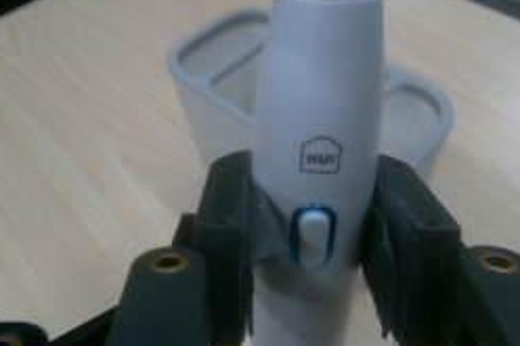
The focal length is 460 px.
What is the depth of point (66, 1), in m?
0.518
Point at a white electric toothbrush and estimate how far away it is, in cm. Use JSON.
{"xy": [317, 103], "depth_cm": 8.0}
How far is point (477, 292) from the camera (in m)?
0.064
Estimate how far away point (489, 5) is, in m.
1.505
